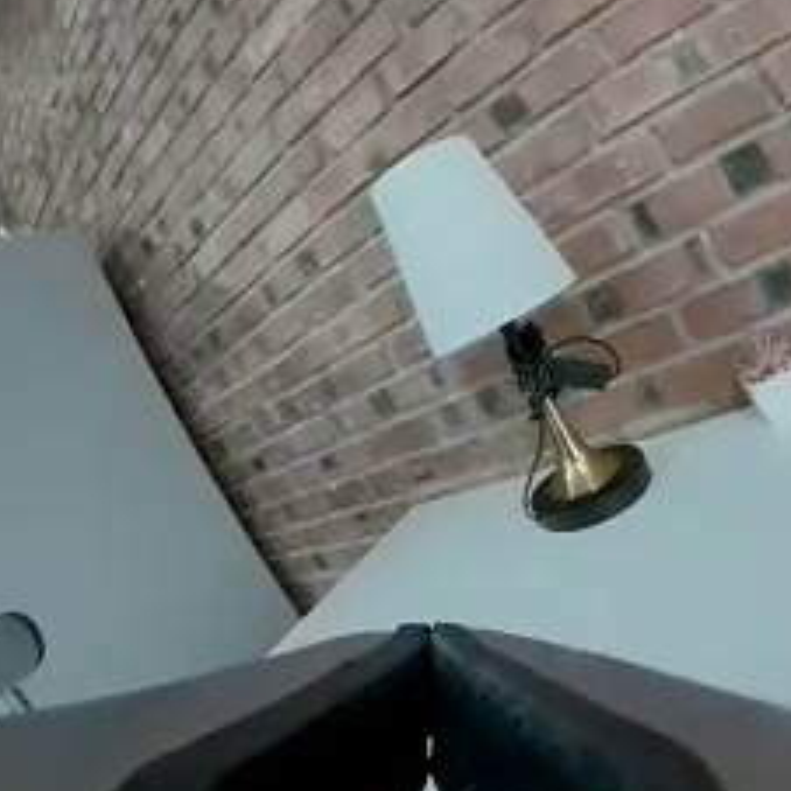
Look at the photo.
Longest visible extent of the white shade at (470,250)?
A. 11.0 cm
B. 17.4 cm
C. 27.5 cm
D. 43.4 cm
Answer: B. 17.4 cm
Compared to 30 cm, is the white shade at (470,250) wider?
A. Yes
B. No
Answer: B. No
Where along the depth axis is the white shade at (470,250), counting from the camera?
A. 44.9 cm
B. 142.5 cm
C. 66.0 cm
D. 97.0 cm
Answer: A. 44.9 cm
